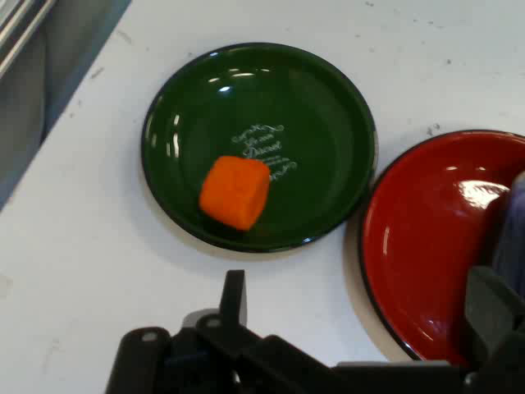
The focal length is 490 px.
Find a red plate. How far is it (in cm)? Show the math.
Pixel: (432, 217)
Opposite edges: (400, 344), (462, 131)
Size in pixels = √((462 − 400)² + (344 − 131)²) = 222 px
Physical size ≈ 20.5 cm
Depth = focal length × physical size ÷ size in pixels = 490 × 20.5 ÷ 222 = 45.2 cm
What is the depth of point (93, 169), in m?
0.49
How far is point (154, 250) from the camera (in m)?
0.46
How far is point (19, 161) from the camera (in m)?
0.57
